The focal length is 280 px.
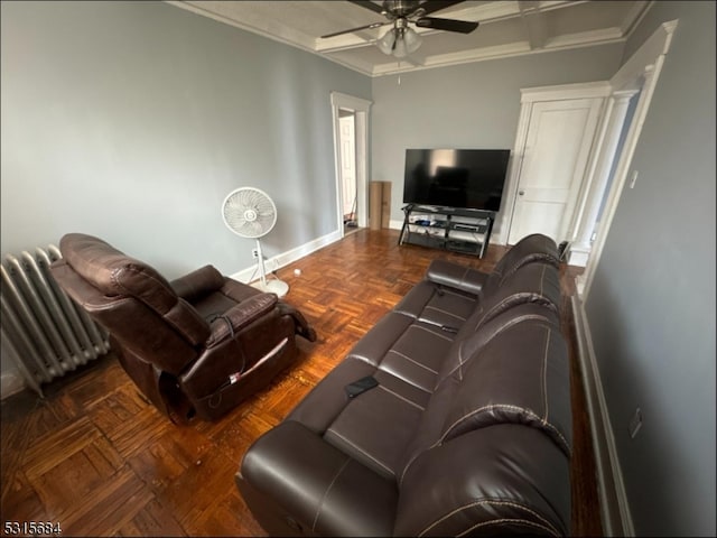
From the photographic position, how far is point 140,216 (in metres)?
2.06

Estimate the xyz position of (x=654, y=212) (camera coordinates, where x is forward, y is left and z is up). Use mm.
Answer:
(1373, -1453, 278)

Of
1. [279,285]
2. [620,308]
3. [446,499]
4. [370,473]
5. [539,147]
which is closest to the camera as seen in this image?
[446,499]

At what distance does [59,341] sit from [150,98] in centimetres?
170

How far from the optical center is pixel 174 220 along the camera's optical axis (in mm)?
2275

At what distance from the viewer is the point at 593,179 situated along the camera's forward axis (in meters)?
3.18

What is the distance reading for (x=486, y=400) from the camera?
2.09 feet

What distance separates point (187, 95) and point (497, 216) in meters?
3.80

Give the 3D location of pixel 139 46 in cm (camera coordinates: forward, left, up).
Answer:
(188, 147, 149)

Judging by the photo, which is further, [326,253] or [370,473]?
[326,253]

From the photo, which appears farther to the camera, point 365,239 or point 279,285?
point 365,239

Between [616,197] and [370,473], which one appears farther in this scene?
[616,197]

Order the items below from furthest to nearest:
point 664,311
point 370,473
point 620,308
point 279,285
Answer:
point 279,285
point 620,308
point 664,311
point 370,473

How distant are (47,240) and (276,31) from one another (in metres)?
2.54

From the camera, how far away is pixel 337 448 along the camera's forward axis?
0.89m

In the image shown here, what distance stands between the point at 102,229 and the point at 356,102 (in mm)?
3379

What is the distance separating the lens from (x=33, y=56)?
150cm

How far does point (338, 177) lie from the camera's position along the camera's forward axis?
3934 millimetres

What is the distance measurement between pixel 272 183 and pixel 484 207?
8.72 ft

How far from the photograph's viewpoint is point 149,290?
1038mm

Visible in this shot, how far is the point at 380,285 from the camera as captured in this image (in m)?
2.94

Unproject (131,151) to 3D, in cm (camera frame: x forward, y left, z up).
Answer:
(195, 158, 82)

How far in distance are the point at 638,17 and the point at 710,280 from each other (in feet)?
9.40
